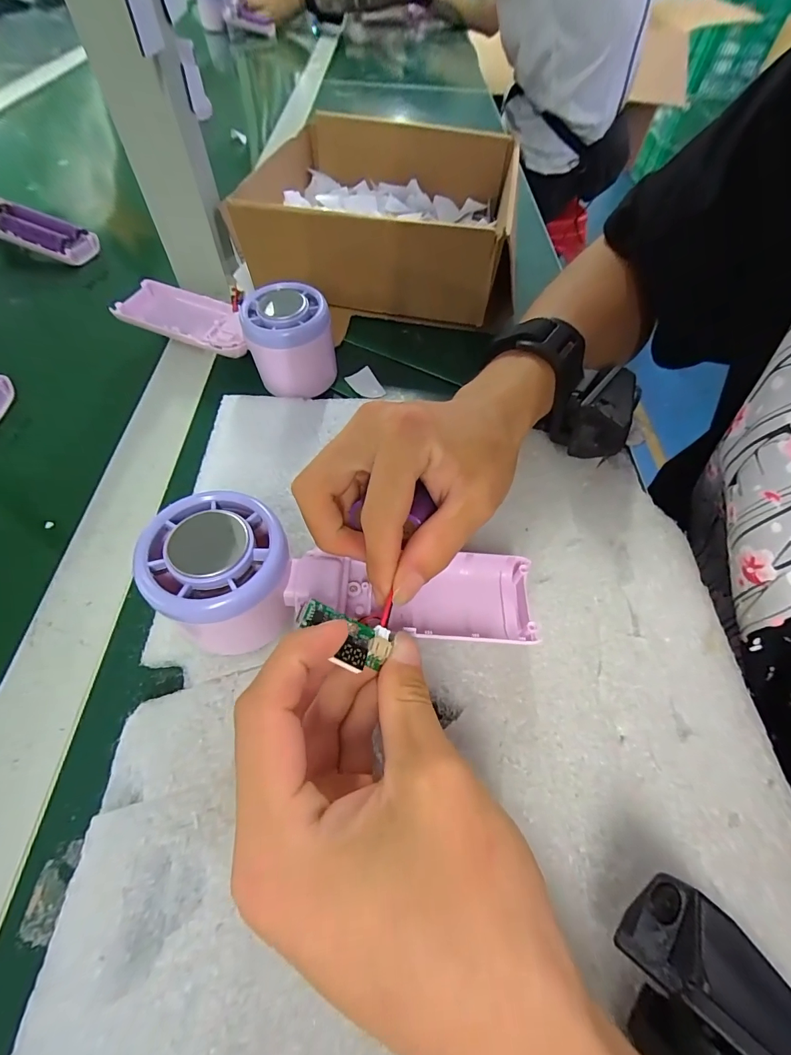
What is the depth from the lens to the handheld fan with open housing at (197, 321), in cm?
28.9
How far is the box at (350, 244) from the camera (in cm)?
37.1
